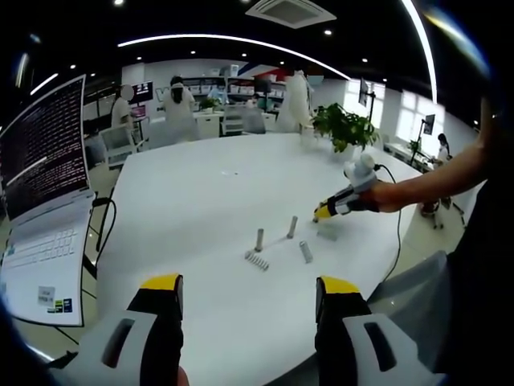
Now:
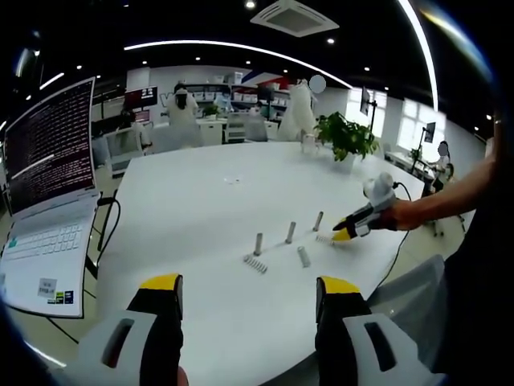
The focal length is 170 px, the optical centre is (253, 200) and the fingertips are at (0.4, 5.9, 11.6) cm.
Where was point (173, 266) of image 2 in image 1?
[172, 265]
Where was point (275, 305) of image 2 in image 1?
[277, 303]
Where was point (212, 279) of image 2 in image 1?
[213, 277]
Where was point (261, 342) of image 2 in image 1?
[263, 341]
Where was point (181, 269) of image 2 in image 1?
[182, 268]
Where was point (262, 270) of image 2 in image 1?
[264, 267]
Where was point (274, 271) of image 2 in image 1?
[276, 267]
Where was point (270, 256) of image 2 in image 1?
[271, 252]
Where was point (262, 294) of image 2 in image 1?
[264, 292]
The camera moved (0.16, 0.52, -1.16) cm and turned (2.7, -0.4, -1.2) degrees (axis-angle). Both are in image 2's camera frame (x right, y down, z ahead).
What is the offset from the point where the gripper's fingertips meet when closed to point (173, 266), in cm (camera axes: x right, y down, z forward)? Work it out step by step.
Match in image 1: (172, 265)
Lens distortion: too large to triangulate
Depth ~ 30.5 cm
Right of the camera ~ -16.5 cm
Down from the camera ~ 13.5 cm
Offset = (right, down, depth) - fingertips = (-16.5, 13.5, 30.5) - (0.4, 5.9, 11.6) = (-16.9, 7.6, 18.9) cm
Would closing now pinch that exact spot? no
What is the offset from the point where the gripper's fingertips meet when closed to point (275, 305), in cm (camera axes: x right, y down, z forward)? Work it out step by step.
Match in image 1: (277, 303)
Lens distortion: too large to triangulate
Depth ~ 25.5 cm
Right of the camera ~ 3.9 cm
Down from the camera ~ 18.3 cm
Offset = (right, down, depth) - fingertips = (3.9, 18.3, 25.5) - (0.4, 5.9, 11.6) = (3.5, 12.4, 13.9) cm
Would closing now pinch that exact spot? no
